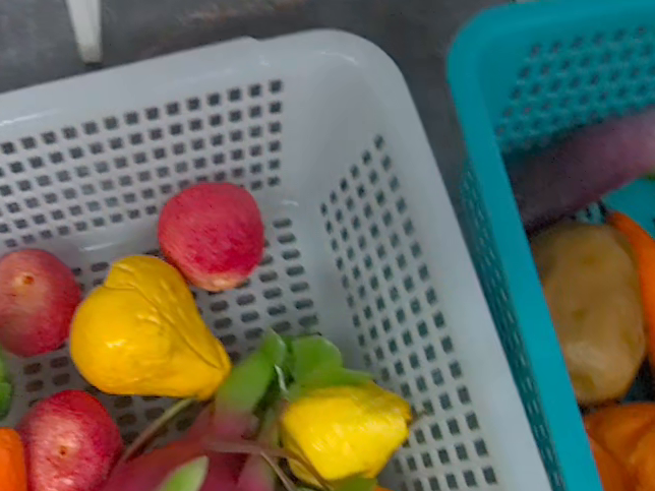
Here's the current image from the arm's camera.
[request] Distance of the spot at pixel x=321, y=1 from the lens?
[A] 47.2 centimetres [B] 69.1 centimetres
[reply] A
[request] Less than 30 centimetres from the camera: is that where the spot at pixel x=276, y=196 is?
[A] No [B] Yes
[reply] A
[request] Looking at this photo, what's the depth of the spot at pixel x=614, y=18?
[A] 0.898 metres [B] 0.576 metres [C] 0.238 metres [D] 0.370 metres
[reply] D
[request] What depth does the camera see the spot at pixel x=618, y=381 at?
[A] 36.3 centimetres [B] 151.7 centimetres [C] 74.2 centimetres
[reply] A
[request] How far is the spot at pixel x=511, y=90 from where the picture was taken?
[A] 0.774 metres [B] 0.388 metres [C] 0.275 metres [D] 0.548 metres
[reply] B
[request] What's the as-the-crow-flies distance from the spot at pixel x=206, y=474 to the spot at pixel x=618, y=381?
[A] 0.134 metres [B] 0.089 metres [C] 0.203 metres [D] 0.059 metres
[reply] C
